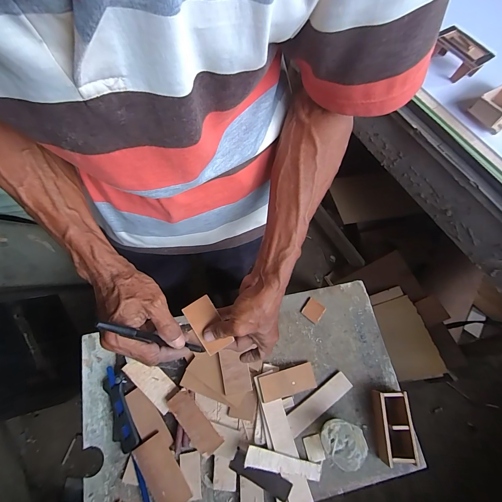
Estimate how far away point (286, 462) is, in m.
0.467
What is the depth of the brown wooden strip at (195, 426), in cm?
48.3
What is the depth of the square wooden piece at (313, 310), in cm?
58.2
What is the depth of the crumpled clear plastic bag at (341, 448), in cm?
47.9
